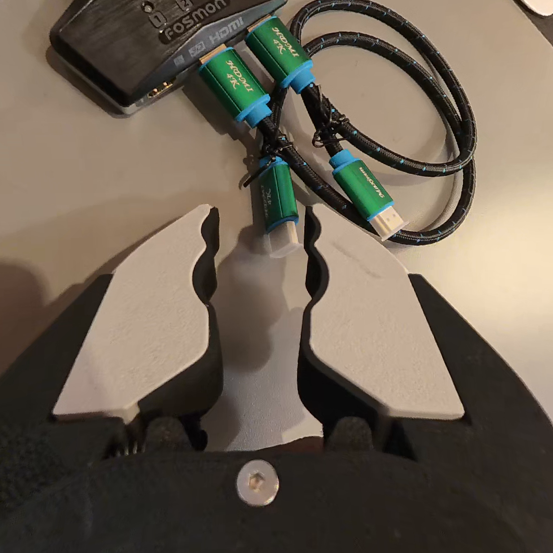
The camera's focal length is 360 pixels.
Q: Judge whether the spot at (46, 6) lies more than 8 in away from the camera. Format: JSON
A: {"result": false}
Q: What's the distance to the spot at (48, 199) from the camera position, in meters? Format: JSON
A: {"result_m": 0.128}
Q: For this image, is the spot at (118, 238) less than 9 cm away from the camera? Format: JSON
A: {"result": false}
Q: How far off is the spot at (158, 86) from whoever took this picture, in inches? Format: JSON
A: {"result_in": 5.3}
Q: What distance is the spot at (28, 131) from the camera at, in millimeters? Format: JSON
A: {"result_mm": 128}
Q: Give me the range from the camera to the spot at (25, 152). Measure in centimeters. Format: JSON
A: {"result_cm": 12.7}
